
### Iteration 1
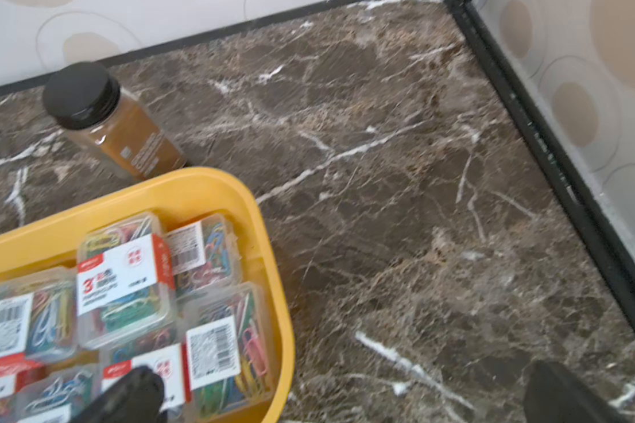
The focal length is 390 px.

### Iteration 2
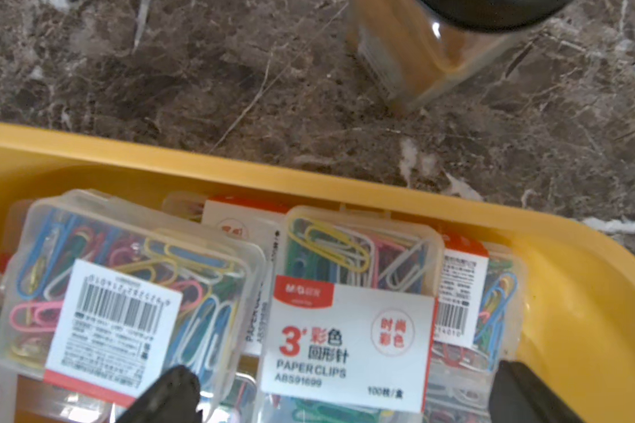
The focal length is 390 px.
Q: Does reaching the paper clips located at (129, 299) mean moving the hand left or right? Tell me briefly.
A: I'm going with left.

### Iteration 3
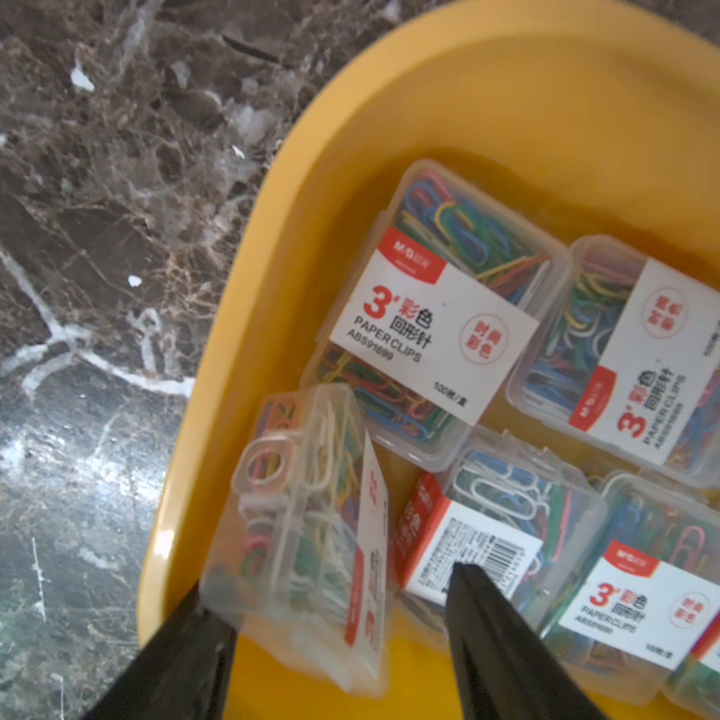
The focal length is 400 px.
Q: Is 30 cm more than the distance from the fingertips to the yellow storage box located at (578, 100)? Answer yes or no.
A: yes

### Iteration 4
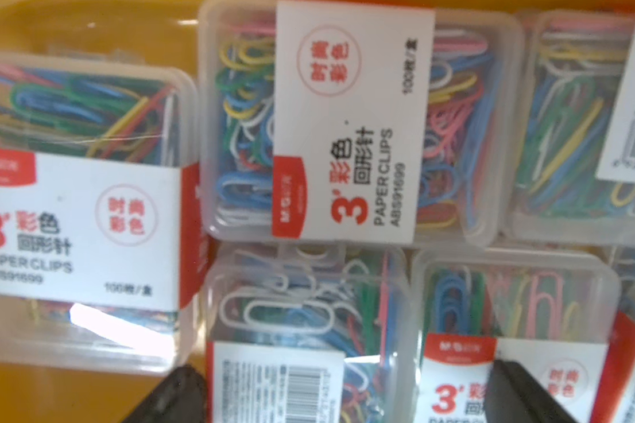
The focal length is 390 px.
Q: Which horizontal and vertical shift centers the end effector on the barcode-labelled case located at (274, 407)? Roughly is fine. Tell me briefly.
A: I'd say 2 cm to the left and 0 cm down.
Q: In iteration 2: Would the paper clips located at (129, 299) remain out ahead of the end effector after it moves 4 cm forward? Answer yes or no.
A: no
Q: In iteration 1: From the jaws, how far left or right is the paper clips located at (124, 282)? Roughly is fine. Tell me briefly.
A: Around 14 cm to the left.
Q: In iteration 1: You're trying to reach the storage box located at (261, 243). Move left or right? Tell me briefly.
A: Left, as far as I can tell.
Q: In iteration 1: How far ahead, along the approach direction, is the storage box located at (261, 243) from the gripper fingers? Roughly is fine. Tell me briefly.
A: Something like 13 cm.
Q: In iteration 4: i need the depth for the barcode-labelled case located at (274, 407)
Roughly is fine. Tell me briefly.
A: 9 cm or so.
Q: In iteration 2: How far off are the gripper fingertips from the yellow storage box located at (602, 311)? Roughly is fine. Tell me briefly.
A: That's about 9 cm.
